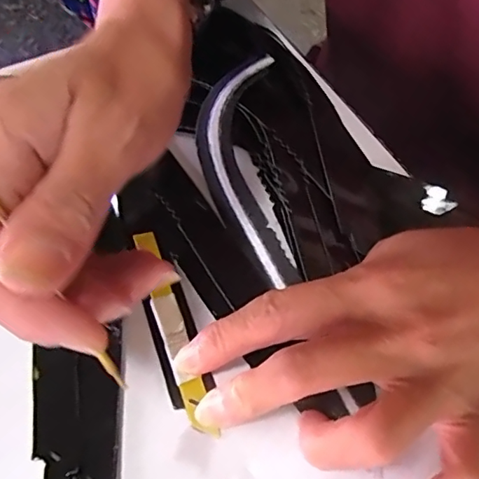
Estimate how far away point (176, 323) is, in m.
0.21
